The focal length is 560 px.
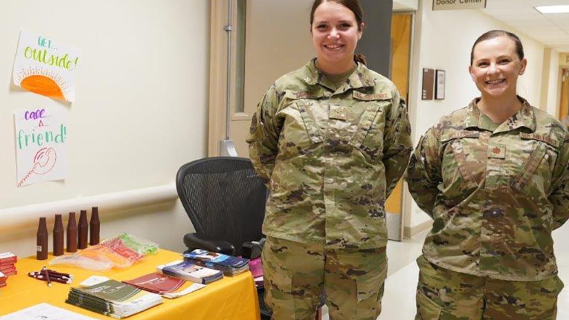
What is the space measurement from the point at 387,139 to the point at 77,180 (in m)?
1.35

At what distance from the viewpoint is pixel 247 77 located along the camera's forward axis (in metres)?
3.30

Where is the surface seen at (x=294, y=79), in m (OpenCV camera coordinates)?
(0.03, -0.29, 2.02)

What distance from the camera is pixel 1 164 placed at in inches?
83.3

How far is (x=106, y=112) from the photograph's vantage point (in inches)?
99.6

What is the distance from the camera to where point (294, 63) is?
3.73 metres

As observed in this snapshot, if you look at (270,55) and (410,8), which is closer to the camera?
(270,55)

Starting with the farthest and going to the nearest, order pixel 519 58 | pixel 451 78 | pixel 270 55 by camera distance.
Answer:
pixel 451 78 > pixel 270 55 > pixel 519 58

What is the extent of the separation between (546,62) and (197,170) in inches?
475

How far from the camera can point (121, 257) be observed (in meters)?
2.17

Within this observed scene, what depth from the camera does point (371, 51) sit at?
431 centimetres

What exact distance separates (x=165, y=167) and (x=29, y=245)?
0.83 metres

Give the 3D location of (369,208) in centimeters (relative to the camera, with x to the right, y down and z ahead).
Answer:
(29, 16, 191)

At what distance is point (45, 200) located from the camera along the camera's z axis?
7.56ft

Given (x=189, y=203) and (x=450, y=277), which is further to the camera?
(x=189, y=203)

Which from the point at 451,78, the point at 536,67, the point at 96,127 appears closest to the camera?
the point at 96,127

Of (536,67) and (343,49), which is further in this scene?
(536,67)

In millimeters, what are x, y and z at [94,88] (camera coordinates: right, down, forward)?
(-848, -321, 2461)

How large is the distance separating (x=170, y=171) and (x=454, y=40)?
4952 millimetres

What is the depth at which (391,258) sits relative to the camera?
520 cm

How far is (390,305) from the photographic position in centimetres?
393

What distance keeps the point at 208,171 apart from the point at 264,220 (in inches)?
31.6

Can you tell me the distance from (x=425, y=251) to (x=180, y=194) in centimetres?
112
